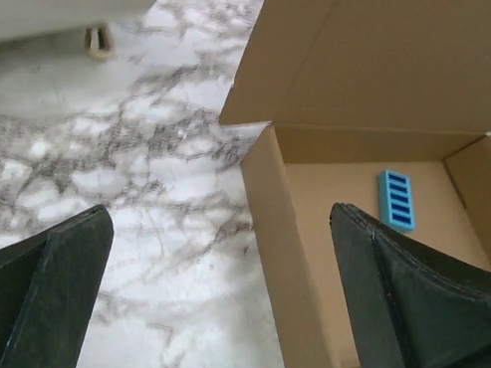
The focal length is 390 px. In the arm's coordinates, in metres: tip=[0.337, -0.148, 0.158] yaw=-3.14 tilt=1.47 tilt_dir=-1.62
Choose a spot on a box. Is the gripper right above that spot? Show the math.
Box: at (400, 44)
Spot straight below the gripper: (139, 301)
Gap right in the image ≈ 0.127 m
Gap up in the image ≈ 0.148 m
Image right, in the arm's axes = (cos(yaw), sin(yaw)) = (cos(-3.14), sin(-3.14)) = (-1.000, -0.002)
Image up, in the arm's axes = (-sin(yaw), cos(yaw)) = (0.002, -1.000)
Move = gap right × image right + gap up × image up = 0.127 × (-1.000, -0.002) + 0.148 × (0.002, -1.000) = (-0.127, -0.148) m
Target = tip + move = (0.337, -0.148) + (-0.127, -0.148) = (0.210, -0.296) m
Length of the move = √((-0.127)² + (-0.148)²) = 0.195 m
Lined up (within 0.02 m)? 0.195 ≥ 0.02, so no
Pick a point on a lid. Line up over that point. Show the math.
Lid: at (413, 25)
Spot straight below the gripper: (139, 301)
Gap right in the image ≈ 0.125 m
Gap up in the image ≈ 0.150 m
Image right, in the arm's axes = (cos(yaw), sin(yaw)) = (cos(-3.14), sin(-3.14)) = (-1.000, -0.002)
Image up, in the arm's axes = (-sin(yaw), cos(yaw)) = (0.002, -1.000)
Move = gap right × image right + gap up × image up = 0.125 × (-1.000, -0.002) + 0.150 × (0.002, -1.000) = (-0.125, -0.150) m
Target = tip + move = (0.337, -0.148) + (-0.125, -0.150) = (0.212, -0.298) m
Length of the move = √((-0.125)² + (-0.150)²) = 0.195 m
Already lined up (within 0.02 m)? 0.195 ≥ 0.02, so no
